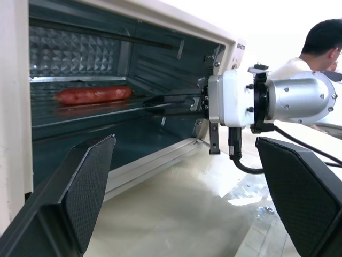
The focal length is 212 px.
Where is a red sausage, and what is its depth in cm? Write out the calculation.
Pixel: (91, 95)
Endpoints: (54, 97), (131, 94)
Size in the image = √((131 - 54)² + (97 - 94)²) = 77 px
Real size ≈ 11.6 cm
Distance from the camera = focal length × real size / size in the image = 212 × 11.6 / 77 = 31.9 cm
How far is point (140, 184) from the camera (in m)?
0.254
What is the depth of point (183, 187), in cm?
27.3
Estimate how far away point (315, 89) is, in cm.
20.8
